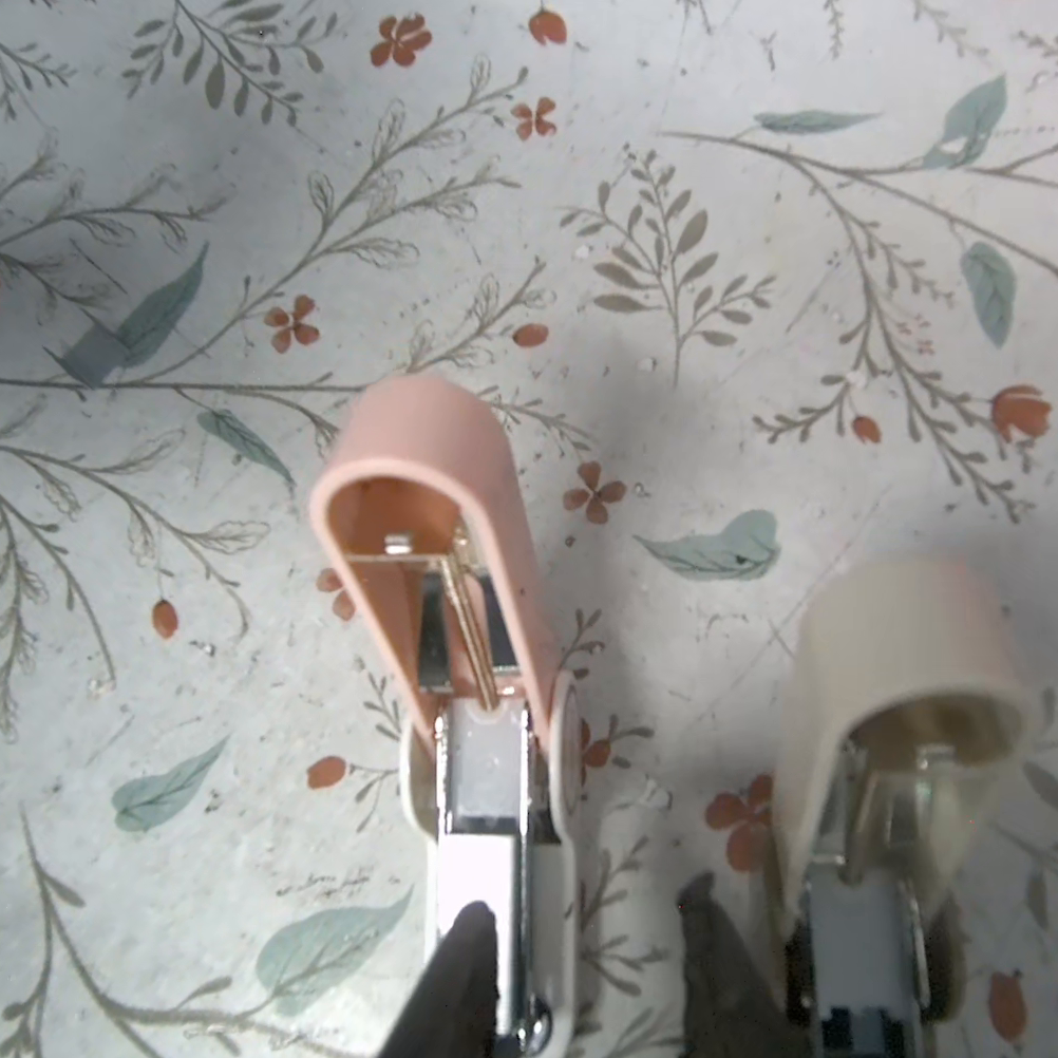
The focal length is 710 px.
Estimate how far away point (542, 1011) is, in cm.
11.9
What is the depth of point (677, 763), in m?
0.136
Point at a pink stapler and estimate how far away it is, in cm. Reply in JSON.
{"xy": [420, 524], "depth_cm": 8.9}
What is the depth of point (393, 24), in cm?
18.9
